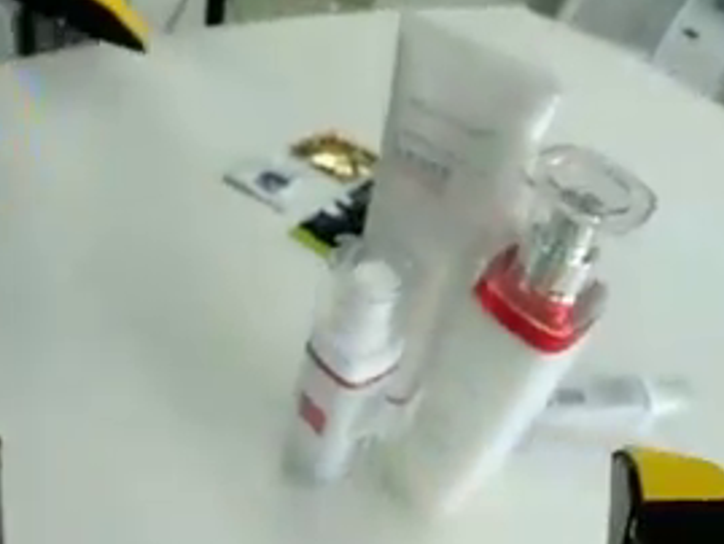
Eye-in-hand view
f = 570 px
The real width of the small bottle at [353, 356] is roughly 0.03 m.
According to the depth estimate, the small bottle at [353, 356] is 0.18 m from the camera.
